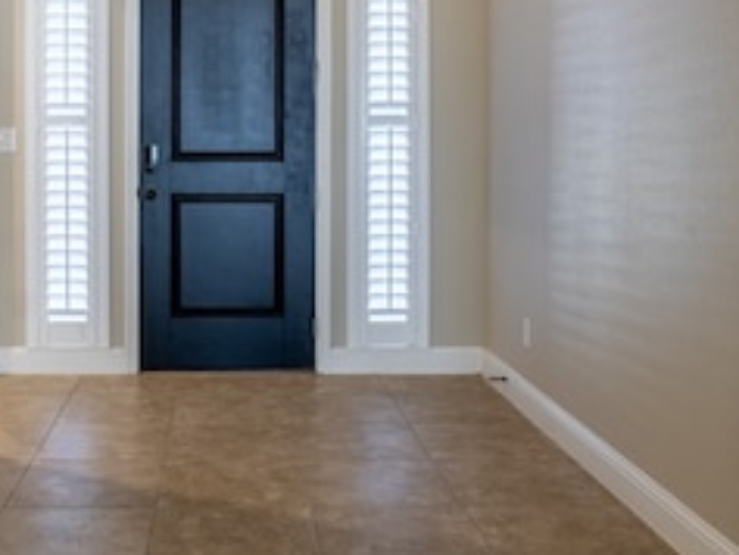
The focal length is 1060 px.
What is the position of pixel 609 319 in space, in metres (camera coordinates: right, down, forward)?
(0.74, 0.12, 3.45)

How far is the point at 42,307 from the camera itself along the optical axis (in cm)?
477

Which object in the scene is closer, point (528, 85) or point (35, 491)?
point (35, 491)

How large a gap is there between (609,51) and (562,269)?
860 millimetres

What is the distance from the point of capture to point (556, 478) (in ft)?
11.6

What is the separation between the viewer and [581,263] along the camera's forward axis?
12.1 feet

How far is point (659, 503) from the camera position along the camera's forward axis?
3045 millimetres

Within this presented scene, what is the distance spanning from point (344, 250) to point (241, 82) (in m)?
0.91

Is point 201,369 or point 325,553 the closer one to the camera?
point 325,553

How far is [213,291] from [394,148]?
1.07 metres

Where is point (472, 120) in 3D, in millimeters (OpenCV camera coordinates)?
(464, -732, 4910)

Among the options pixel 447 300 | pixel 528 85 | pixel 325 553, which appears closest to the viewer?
pixel 325 553

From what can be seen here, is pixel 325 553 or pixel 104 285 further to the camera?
pixel 104 285

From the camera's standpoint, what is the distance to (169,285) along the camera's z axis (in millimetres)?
4891

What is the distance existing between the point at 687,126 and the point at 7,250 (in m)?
3.14

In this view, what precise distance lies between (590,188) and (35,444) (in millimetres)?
2115

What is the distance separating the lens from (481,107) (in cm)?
490

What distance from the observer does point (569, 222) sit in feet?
12.5

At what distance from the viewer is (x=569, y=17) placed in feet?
12.3

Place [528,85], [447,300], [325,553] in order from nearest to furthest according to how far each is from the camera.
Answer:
[325,553] → [528,85] → [447,300]

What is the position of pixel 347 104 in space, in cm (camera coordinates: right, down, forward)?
(-11, -80, 485)

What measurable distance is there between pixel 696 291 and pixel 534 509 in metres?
0.85

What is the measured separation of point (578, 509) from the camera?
10.7 feet
